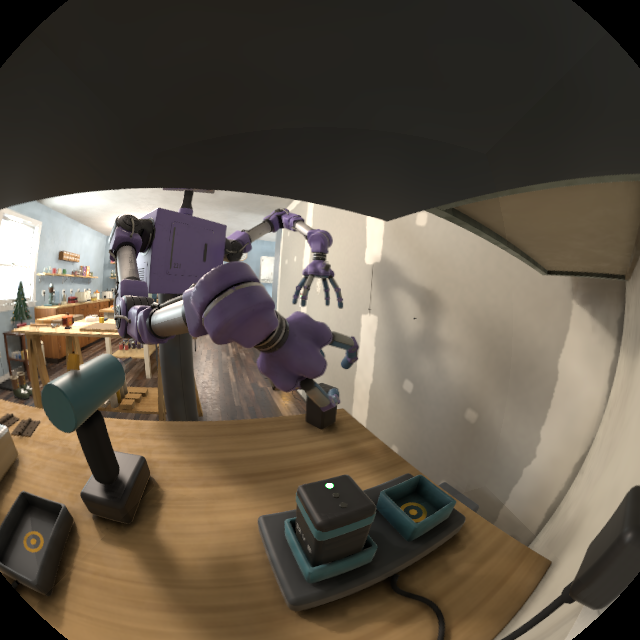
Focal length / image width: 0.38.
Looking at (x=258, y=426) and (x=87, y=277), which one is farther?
(x=87, y=277)

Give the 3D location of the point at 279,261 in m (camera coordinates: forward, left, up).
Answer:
(3.683, 0.625, 0.903)

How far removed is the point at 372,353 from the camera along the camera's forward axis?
4.837 feet

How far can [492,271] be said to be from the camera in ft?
2.461

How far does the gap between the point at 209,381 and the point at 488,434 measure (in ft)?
9.467

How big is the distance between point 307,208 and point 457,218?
260.4 centimetres

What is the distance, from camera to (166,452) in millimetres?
318

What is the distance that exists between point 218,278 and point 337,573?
31.5 cm

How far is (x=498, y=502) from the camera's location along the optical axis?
58.9 centimetres

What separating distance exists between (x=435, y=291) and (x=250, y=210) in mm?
3408

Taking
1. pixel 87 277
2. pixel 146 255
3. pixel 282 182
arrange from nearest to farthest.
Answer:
pixel 282 182, pixel 146 255, pixel 87 277

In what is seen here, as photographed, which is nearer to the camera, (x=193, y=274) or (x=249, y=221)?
(x=193, y=274)

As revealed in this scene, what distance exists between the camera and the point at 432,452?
3.177ft

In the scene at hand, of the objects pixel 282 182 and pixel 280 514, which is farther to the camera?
pixel 280 514

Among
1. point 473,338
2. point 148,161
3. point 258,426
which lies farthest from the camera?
point 473,338

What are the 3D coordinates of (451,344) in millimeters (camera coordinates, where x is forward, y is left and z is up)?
(938, -559, -104)

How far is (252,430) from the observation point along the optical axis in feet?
1.452

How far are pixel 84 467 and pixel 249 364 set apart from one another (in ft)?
11.581

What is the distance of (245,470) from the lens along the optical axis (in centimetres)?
32.0

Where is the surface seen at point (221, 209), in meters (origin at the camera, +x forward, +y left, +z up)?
(3.432, 1.573, 1.764)

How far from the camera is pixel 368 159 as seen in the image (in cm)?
5.3

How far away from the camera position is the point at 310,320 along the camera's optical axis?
37.1cm

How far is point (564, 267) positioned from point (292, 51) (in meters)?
0.720
